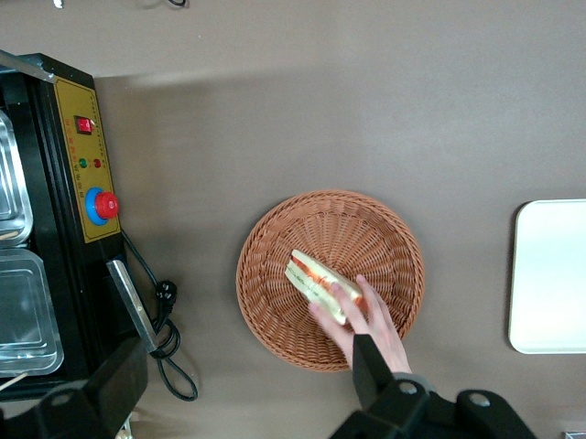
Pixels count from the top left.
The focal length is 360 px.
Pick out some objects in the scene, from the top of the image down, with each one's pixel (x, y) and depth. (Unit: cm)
- black machine: [48, 107]; 46.2 cm
- clear plastic container: [16, 212]; 49.1 cm
- wicker basket: [352, 233]; 58.6 cm
- black power cable: [166, 292]; 60.5 cm
- white tray: [548, 307]; 59.7 cm
- clear plastic container: [30, 343]; 52.7 cm

